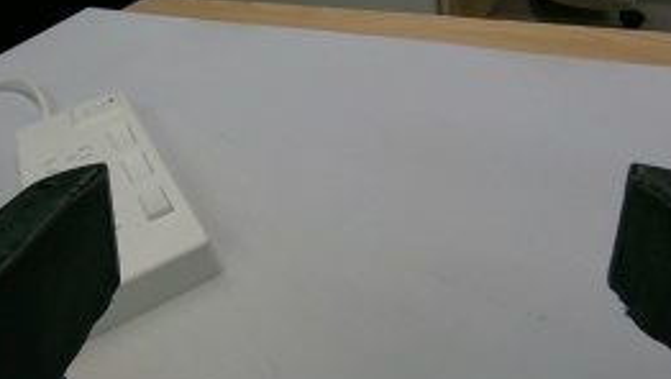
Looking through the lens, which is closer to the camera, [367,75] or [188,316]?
[188,316]

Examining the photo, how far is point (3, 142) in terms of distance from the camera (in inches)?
17.58

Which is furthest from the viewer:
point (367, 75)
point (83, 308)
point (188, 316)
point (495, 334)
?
point (367, 75)

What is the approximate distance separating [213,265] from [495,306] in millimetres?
139

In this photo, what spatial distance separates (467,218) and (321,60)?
0.736ft

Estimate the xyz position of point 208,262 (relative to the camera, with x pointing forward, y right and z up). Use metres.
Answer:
(0.287, -0.065, -0.037)

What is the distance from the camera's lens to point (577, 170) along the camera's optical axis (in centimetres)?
31.4

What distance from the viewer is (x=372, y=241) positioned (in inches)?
11.64

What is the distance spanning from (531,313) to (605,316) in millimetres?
30

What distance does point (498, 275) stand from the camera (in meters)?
0.267

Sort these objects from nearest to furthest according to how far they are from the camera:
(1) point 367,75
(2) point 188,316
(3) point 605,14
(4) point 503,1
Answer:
(2) point 188,316, (1) point 367,75, (3) point 605,14, (4) point 503,1

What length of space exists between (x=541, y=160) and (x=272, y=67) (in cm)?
24.3

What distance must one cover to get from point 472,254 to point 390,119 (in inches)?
5.26

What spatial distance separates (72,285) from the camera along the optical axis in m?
0.079

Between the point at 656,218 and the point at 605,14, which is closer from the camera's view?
the point at 656,218

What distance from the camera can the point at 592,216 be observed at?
0.286 m

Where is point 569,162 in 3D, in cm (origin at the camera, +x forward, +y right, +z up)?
(32.0, 13.3, 1.6)

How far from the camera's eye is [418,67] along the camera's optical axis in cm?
43.3

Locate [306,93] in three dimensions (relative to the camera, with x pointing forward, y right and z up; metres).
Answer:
(0.427, -0.023, 0.075)

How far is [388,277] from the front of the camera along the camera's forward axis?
0.906 ft

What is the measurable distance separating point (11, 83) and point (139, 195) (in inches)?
11.89

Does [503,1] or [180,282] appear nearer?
[180,282]

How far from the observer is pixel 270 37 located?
0.521 meters
